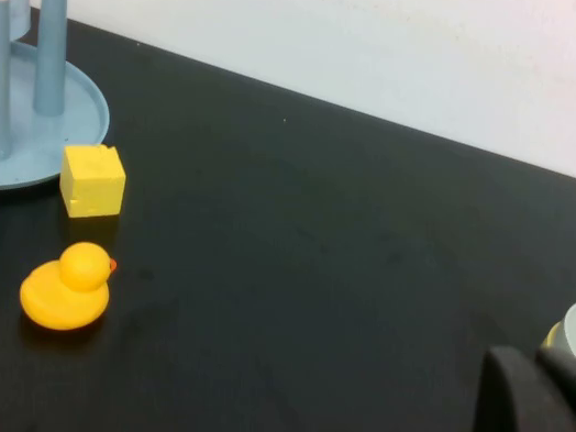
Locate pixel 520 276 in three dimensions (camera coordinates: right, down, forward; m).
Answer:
(0.175, 0.046, 0.513)

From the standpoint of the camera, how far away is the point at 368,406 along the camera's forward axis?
38.3cm

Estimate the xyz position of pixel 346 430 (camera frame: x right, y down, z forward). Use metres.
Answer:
(0.032, 0.117, 0.367)

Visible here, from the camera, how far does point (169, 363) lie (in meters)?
0.362

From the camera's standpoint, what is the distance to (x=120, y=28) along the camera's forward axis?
59.8 centimetres

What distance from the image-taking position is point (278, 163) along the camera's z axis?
523mm

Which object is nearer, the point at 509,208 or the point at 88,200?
the point at 88,200

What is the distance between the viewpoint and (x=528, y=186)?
0.608 meters

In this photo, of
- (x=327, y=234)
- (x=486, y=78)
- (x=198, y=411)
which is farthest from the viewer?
(x=486, y=78)

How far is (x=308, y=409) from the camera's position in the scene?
36.9 cm

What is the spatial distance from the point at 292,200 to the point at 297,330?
12.0 centimetres

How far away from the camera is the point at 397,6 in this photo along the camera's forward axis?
21.87 inches

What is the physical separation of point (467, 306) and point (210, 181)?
202 mm

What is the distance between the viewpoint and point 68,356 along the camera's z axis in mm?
346

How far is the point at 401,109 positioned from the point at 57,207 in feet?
1.091

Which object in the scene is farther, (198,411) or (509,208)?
(509,208)

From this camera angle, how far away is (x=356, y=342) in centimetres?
41.5

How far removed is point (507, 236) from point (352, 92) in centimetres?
18.7

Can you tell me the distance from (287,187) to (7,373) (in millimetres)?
246

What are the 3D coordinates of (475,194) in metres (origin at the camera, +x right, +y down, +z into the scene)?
(0.159, -0.019, 0.574)

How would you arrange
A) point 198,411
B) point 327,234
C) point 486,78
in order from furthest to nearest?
point 486,78
point 327,234
point 198,411

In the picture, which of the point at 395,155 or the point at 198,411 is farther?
the point at 395,155

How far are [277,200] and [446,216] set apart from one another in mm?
144
